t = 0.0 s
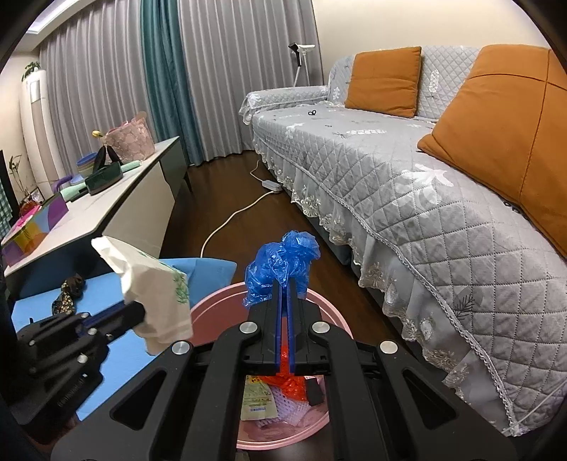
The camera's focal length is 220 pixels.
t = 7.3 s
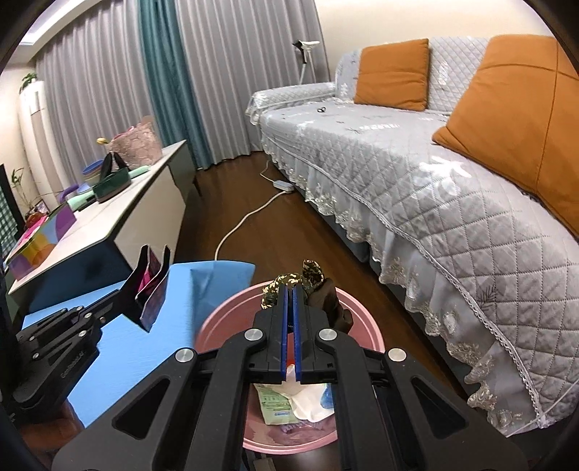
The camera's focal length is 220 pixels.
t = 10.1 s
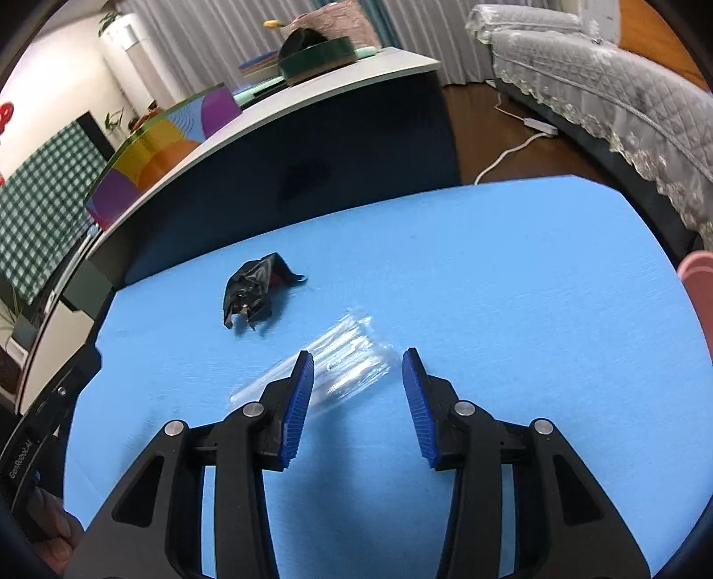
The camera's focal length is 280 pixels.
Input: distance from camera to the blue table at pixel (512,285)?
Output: 13.1 centimeters
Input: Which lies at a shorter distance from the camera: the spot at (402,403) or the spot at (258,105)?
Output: The spot at (402,403)
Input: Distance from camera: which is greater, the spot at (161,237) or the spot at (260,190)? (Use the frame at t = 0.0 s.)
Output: The spot at (260,190)
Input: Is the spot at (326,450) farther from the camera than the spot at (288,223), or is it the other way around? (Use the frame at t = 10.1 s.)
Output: The spot at (288,223)
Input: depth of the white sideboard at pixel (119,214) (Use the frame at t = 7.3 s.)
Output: 36.7 centimeters
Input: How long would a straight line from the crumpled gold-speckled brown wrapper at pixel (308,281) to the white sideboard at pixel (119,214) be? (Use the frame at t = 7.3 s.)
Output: 43.8 centimeters
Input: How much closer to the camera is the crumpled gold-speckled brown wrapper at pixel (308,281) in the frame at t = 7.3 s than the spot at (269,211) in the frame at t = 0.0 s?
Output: 92.4 centimeters
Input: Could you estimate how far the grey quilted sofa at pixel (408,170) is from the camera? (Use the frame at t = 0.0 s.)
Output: 29.6 centimeters
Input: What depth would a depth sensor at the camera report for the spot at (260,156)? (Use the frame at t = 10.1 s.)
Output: 19.0 centimeters
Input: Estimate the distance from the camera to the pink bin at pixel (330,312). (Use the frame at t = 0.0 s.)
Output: 28.4 centimeters
